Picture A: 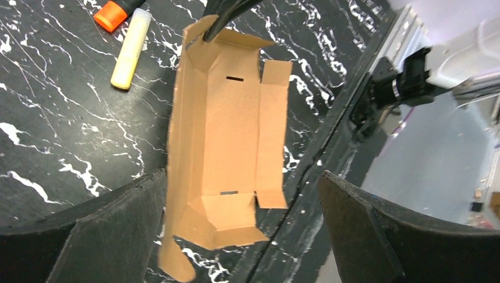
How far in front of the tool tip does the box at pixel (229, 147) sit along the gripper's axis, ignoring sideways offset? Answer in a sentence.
Only counting the approach direction, the box at pixel (229, 147) is forward of the fingertip plane by 16.8 cm.
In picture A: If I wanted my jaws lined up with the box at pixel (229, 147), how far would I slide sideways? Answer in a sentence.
Taken left-right from the claw, the box at pixel (229, 147) is located 2.2 cm to the left.
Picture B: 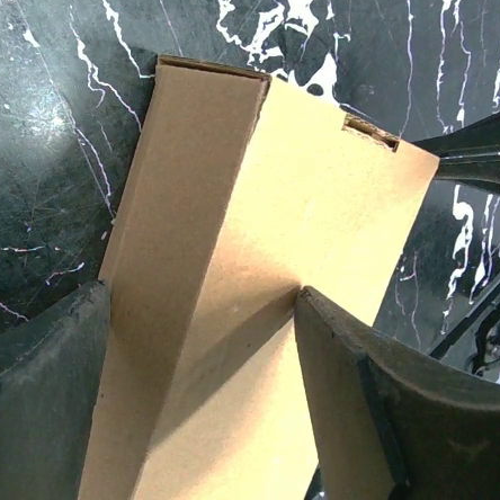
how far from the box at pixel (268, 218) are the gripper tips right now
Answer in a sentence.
Distance from the claw tips to the box at pixel (268, 218) is estimated at 3.7 cm.
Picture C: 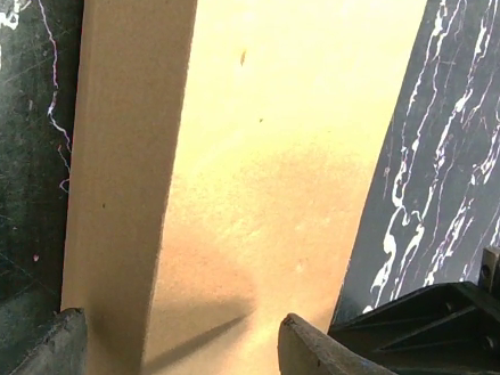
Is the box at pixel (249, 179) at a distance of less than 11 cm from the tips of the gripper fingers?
Yep
